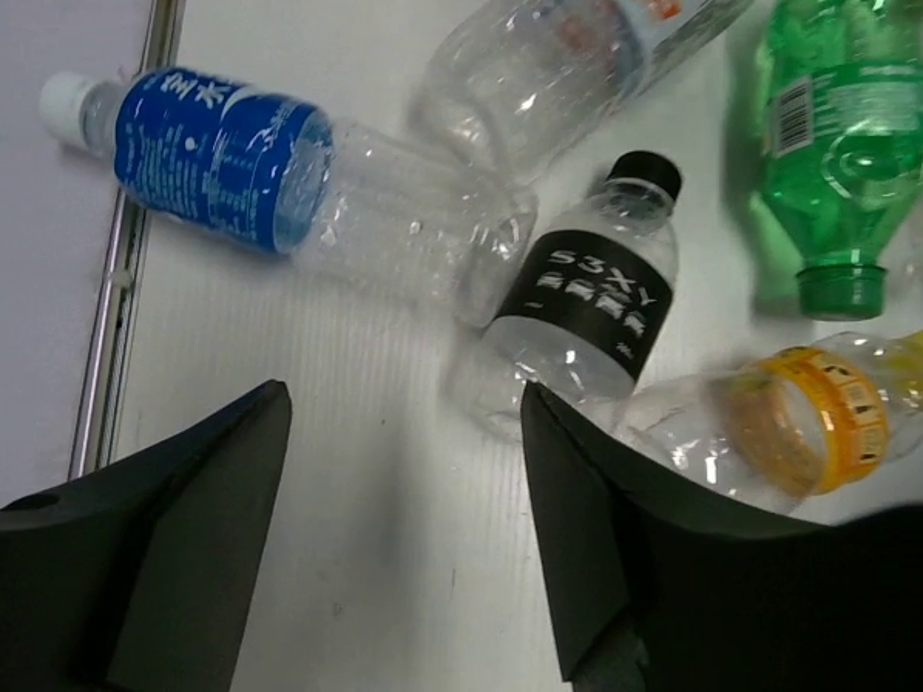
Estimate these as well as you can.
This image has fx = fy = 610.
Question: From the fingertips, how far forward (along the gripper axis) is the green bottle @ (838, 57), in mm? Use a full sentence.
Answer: Along the gripper's pointing direction, the green bottle @ (838, 57) lies ahead of the fingertips by 162 mm.

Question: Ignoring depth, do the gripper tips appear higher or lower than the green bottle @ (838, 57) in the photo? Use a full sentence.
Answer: The gripper tips are lower in the photo.

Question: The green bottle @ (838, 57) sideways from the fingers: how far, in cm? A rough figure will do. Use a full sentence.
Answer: Seen from the wrist camera, the green bottle @ (838, 57) is offset from the fingertips by 17 cm right.

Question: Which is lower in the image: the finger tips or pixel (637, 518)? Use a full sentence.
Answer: Pixel (637, 518) is lower in the image.

